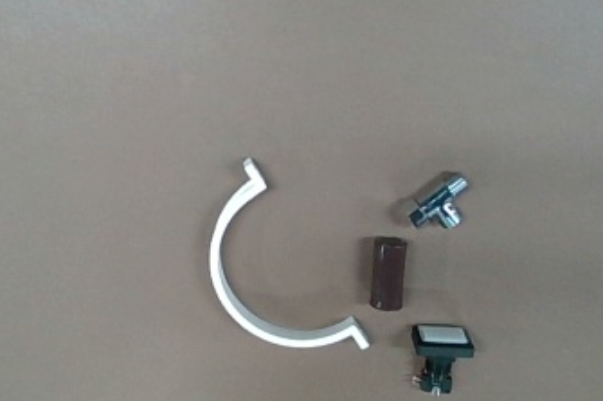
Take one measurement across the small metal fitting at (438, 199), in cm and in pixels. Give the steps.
Actual size ~ 4.4 cm
Endpoints: (434, 221), (443, 173)
Size in the image = sqrt((443 - 434)**2 + (221 - 173)**2) = 49 px
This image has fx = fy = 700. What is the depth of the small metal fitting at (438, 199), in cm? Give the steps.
Distance from the camera = focal length * actual size / size in the image = 700 * 4.4 / 49 = 62.9 cm
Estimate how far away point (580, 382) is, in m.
0.652
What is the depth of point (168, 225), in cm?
63.7
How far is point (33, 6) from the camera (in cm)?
60.2
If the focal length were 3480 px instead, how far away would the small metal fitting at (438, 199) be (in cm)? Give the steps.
Distance from the camera = focal length * actual size / size in the image = 3480 * 4.4 / 49 = 312.5 cm
